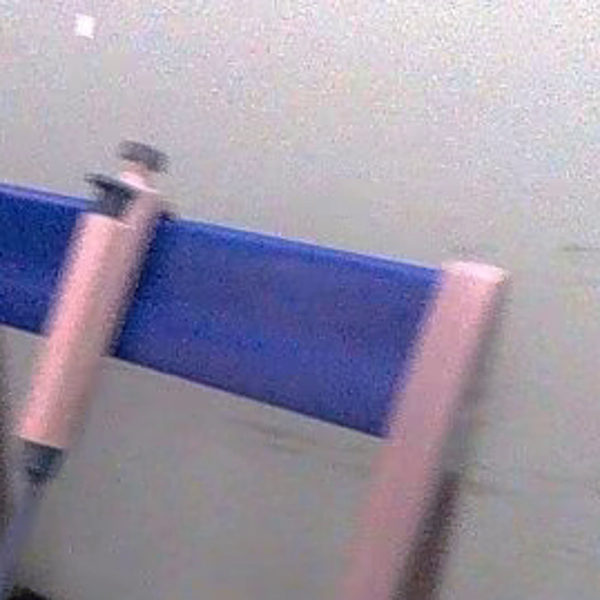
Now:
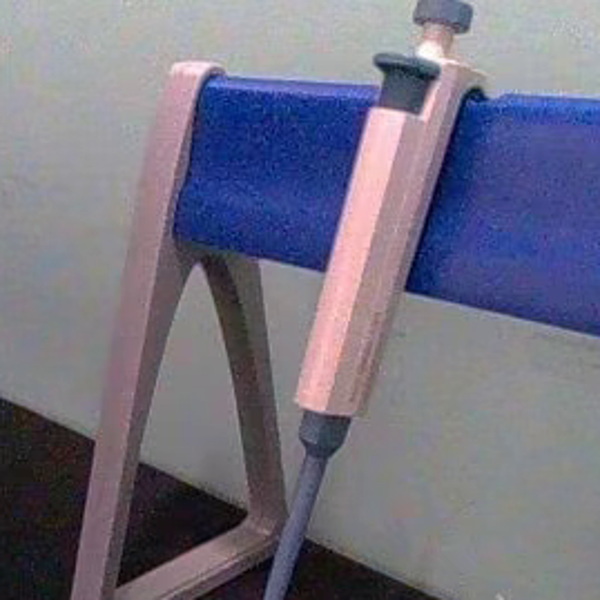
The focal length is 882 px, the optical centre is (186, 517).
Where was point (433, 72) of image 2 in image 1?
[133, 193]
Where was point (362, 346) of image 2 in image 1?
[73, 393]
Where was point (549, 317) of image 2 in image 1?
[212, 382]
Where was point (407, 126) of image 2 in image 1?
[113, 229]
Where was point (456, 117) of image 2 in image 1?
[153, 231]
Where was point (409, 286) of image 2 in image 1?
[114, 353]
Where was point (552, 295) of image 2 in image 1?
[214, 366]
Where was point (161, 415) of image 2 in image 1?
out of view
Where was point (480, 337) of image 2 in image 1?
[181, 417]
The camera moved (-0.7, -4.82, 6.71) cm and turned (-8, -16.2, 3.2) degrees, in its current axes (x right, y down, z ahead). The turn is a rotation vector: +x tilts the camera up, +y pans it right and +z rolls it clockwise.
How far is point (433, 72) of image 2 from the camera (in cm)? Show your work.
In image 1: (133, 193)
Lens distortion: small
With the camera's turn undone = (133, 193) rotated by (8, 16.2, -3.2) degrees = (367, 32)
Disparity in x = 367 - 433 = -66 px
Pixels from centre = 367 - 186 = 181 px
Depth = (focal length · move right - pixels from centre · move ahead) / disparity = (882 · (-0.7) - 181 · 6.71) / (-66) = (-617.4 - 1214.51) / (-66) = -1831.91 / (-66) = 27.8 cm
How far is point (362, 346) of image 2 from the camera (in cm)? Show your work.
In image 1: (73, 393)
Lens distortion: small
With the camera's turn undone = (73, 393) rotated by (8, 16.2, -3.2) degrees = (314, 262)
Disparity in y = 262 - 346 = -84 px
Pixels from centre = 262 - 517 = -255 px
Depth = (focal length · move down - pixels from centre · move ahead) / disparity = (882 · (-4.82) - (-255) · 6.71) / (-84) = (-4251.24 - (-1711.05)) / (-84) = -2540.19 / (-84) = 30.2 cm
